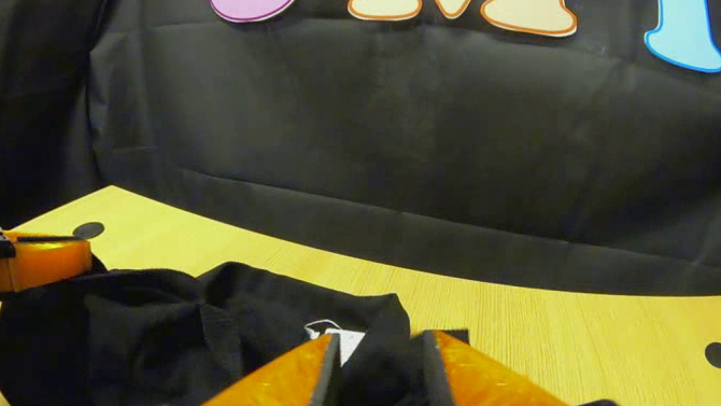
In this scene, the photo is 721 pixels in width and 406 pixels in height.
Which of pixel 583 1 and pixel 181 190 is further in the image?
pixel 181 190

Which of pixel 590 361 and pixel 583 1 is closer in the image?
pixel 590 361

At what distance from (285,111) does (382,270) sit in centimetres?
38.4

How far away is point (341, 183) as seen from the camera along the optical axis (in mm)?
625

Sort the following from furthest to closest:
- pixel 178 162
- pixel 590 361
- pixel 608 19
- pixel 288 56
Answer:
1. pixel 178 162
2. pixel 288 56
3. pixel 608 19
4. pixel 590 361

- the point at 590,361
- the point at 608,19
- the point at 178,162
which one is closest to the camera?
the point at 590,361

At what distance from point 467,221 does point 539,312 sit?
0.924 ft

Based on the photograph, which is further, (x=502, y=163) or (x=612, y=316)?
(x=502, y=163)

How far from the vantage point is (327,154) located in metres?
0.615

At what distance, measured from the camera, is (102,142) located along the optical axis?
0.800 m

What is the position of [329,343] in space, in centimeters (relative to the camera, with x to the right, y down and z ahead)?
(-1.3, 6.6, 13.7)

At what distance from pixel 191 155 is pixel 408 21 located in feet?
1.796

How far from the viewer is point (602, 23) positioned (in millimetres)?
382

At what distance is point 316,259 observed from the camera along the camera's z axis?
415mm

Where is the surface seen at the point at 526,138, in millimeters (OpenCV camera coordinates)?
(254, -114, 494)

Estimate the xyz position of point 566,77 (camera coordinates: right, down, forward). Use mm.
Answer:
(307, -217, 437)

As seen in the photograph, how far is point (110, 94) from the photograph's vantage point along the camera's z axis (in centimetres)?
72.7

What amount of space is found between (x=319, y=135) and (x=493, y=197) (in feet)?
1.046

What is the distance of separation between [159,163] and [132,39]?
37.4 cm

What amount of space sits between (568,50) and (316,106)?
426 millimetres

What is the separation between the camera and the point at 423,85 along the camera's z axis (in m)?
0.519

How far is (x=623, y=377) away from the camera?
0.208 m

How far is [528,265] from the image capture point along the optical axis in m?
0.568
